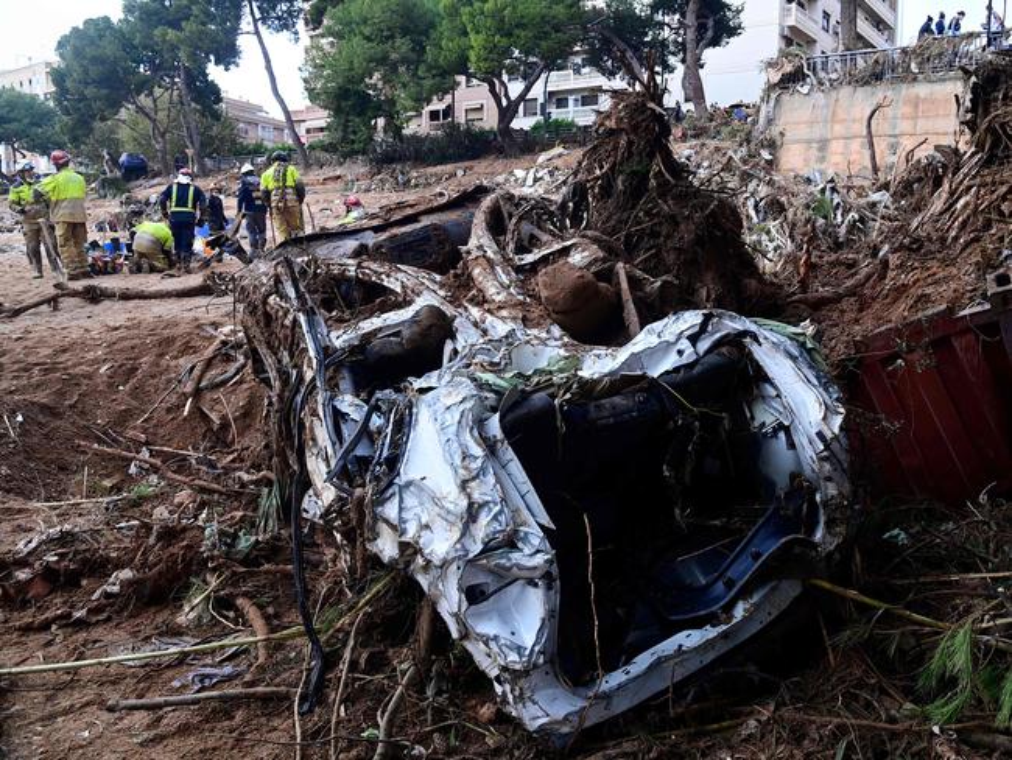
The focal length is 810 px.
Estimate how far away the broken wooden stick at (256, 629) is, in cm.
396.2
